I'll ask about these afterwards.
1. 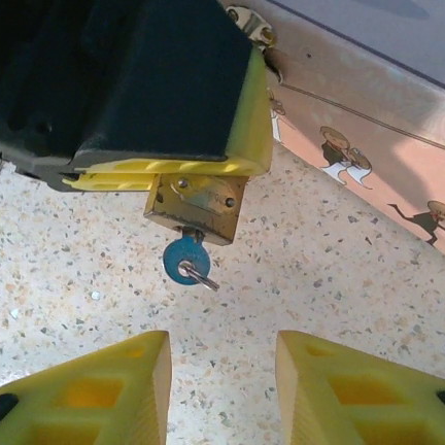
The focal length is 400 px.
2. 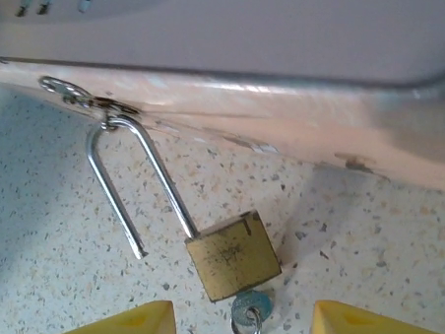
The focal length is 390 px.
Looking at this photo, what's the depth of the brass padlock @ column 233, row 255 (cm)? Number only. 14.0
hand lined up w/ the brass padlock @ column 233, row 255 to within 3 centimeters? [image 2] Yep.
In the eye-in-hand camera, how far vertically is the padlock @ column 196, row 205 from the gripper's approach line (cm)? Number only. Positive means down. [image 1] -1.6
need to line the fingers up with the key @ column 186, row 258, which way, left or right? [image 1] left
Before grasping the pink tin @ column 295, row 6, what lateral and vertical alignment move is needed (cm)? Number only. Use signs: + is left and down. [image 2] -1.0, -6.9
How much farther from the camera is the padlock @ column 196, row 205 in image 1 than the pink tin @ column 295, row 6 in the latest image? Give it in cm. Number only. 5.2
